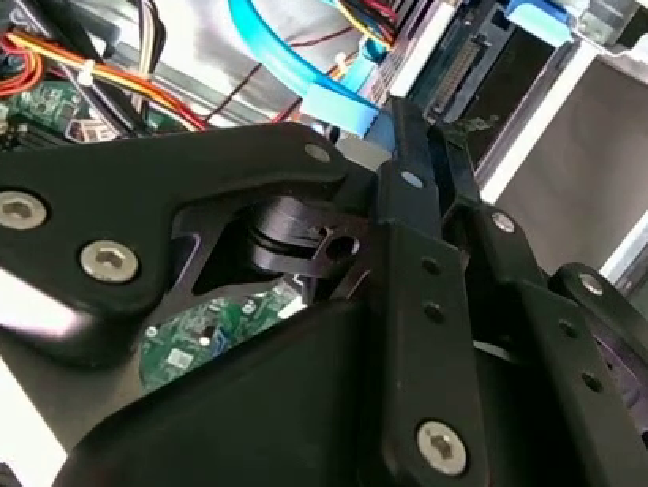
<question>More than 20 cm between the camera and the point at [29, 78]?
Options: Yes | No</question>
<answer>Yes</answer>
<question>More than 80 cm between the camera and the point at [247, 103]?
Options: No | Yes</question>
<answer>No</answer>
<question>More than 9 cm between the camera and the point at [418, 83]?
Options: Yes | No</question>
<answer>Yes</answer>
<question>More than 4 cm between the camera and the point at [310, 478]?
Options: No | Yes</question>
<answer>Yes</answer>
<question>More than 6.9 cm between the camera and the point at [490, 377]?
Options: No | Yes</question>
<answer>Yes</answer>
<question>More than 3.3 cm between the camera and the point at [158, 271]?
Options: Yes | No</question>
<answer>Yes</answer>
